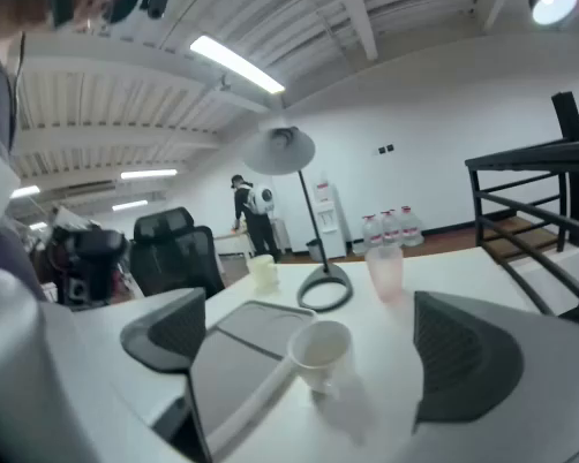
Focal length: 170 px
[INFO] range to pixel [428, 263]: 0.39 m.
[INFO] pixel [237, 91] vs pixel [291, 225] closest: Pixel [237, 91].
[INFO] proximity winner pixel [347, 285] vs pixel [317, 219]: Pixel [347, 285].
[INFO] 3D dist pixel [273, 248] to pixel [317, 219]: 0.87 m.
